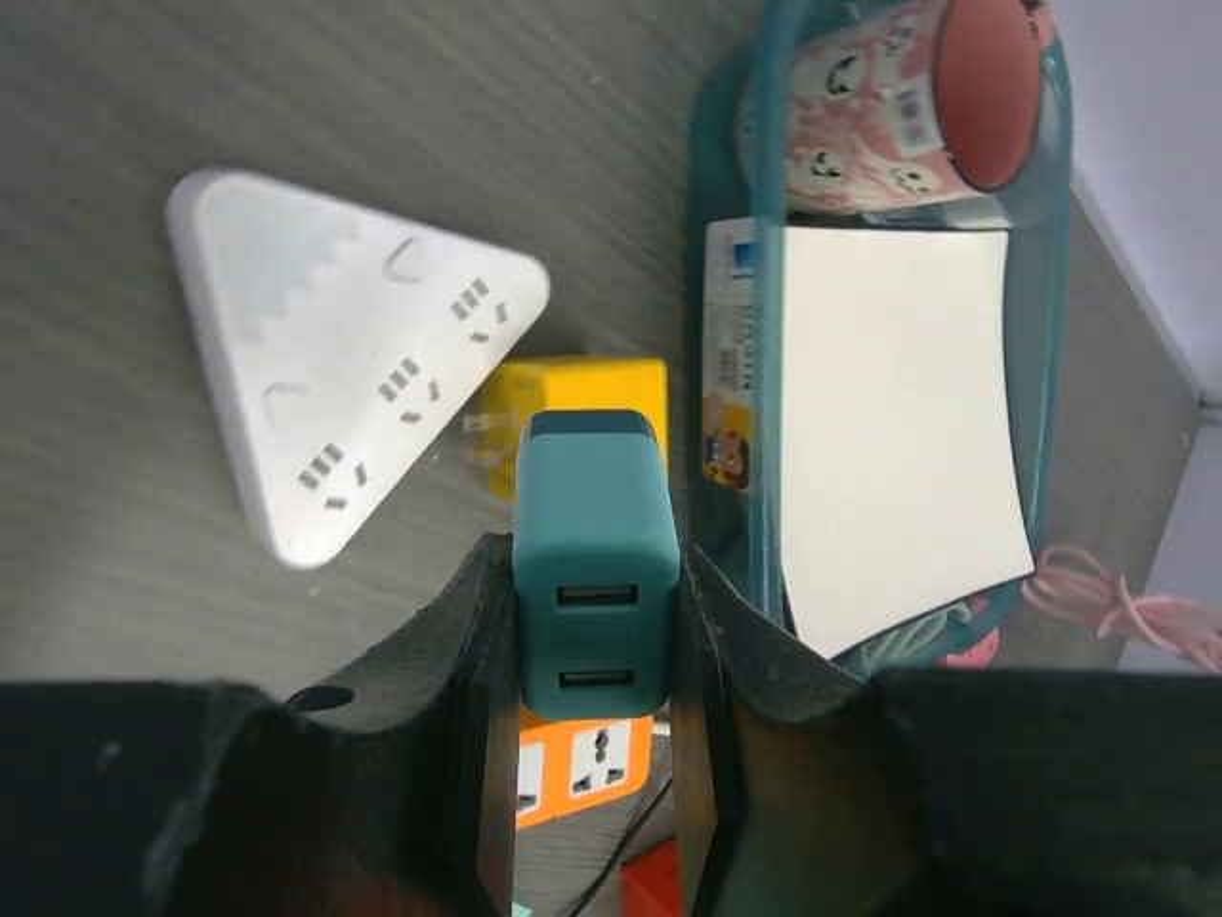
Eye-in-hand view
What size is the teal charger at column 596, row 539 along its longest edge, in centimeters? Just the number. 5.6
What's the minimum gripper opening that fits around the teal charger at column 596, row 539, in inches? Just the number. 1.0
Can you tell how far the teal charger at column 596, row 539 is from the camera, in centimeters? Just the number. 11.8
